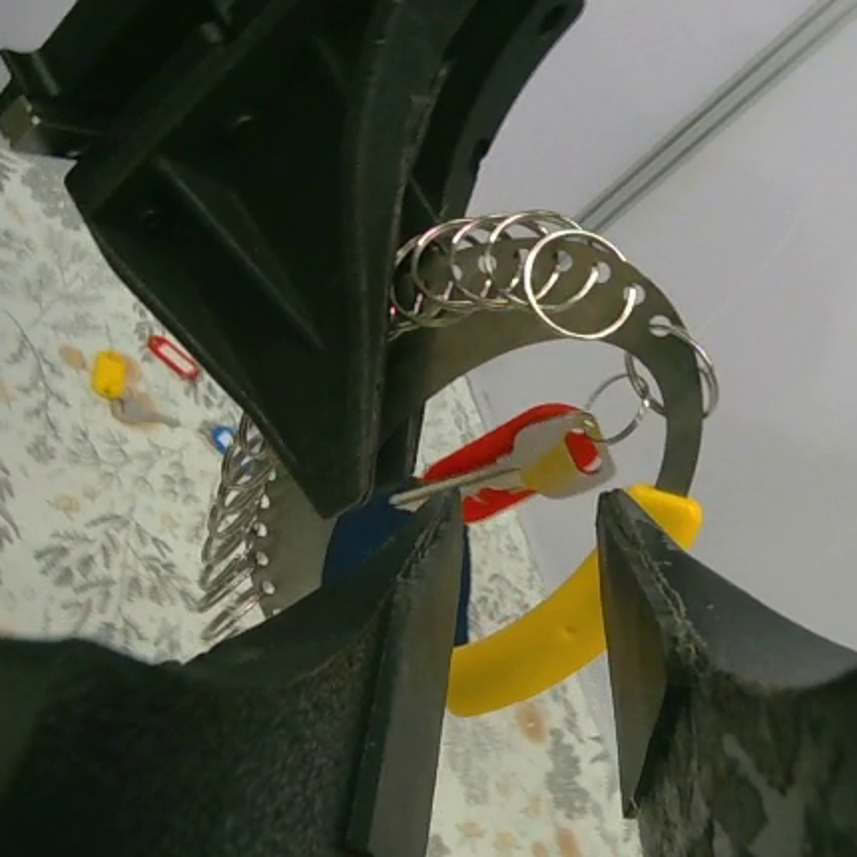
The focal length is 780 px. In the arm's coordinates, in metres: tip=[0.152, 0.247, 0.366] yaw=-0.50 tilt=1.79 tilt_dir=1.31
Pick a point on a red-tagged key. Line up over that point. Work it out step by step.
Red-tagged key: at (503, 443)
Going straight down, the gripper lands: left of the picture
Error right in the picture ≈ -0.005 m, ignoring height (the point only appears right of the landing spot because of the viewpoint)
Error up in the picture ≈ 0.019 m
Picture right, in the arm's axes = (cos(yaw), sin(yaw)) = (cos(-0.50), sin(-0.50)) = (0.878, -0.479)
Picture up, in the arm's axes = (-sin(yaw), cos(yaw)) = (0.479, 0.878)
Move = error right × picture right + error up × picture up = -0.005 × (0.878, -0.479) + 0.019 × (0.479, 0.878) = (0.005, 0.019) m
Goal = tip + move = (0.152, 0.247) + (0.005, 0.019) = (0.157, 0.266) m
Distance to move = √(0.005² + 0.019²) = 0.01965 m
Lined up before the move (within 0.02 m)? 0.01965 < 0.02, so yes
